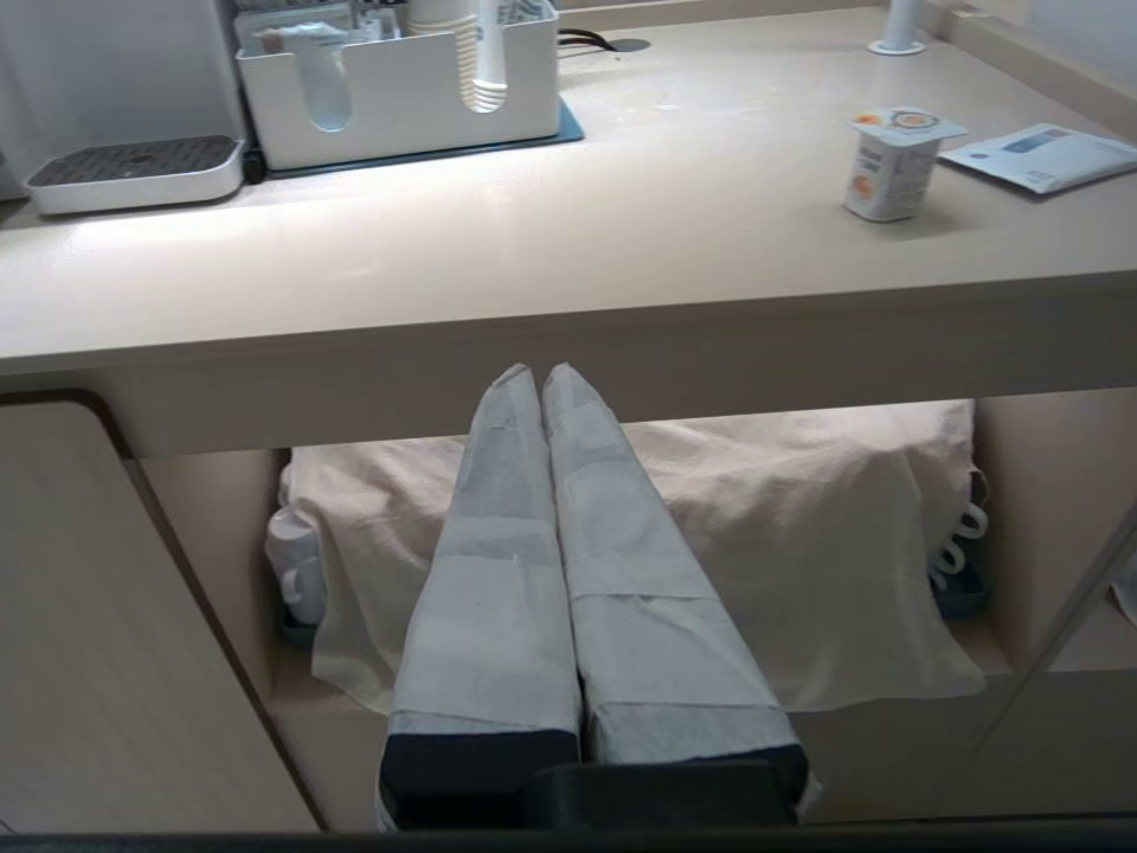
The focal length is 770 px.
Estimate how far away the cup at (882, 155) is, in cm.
54.5
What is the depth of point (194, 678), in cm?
77.4
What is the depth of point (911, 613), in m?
0.80
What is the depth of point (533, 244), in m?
0.58
